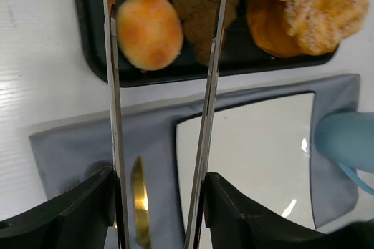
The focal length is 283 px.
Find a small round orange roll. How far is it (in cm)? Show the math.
Pixel: (150, 30)
Opposite edges: (116, 35), (181, 29)
Apparent size = sqrt((181 - 116)**2 + (35 - 29)**2) = 65 px
True size ~ 6.1 cm
Depth = focal length * true size / apparent size = 283 * 6.1 / 65 = 26.6 cm
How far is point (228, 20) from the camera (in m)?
0.27
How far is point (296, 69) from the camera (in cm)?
38.2
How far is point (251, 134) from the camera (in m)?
0.35
